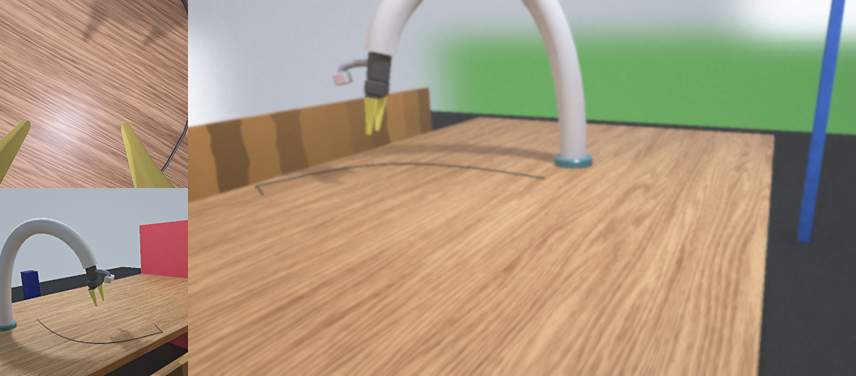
The spot at pixel (72, 180) sits 25.1cm from the camera.
Of the spot at pixel (35, 49) and the spot at pixel (168, 156), the camera is farther from the spot at pixel (168, 156).
In this image, the depth of the spot at pixel (76, 68) is roughly 20.0cm.
